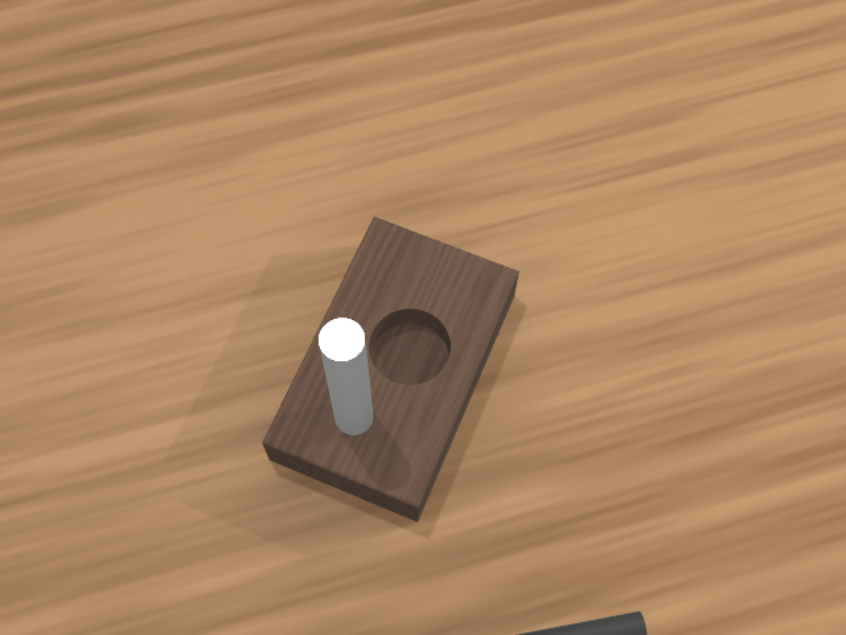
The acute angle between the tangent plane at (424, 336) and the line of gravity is 89 degrees.
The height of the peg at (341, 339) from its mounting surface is 2.0 inches.
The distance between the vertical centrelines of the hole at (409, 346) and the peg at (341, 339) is 0.9 inches.
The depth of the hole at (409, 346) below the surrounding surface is 0.4 inches.
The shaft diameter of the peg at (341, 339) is 0.4 inches.
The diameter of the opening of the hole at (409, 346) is 0.8 inches.
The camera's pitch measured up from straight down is 23 degrees.
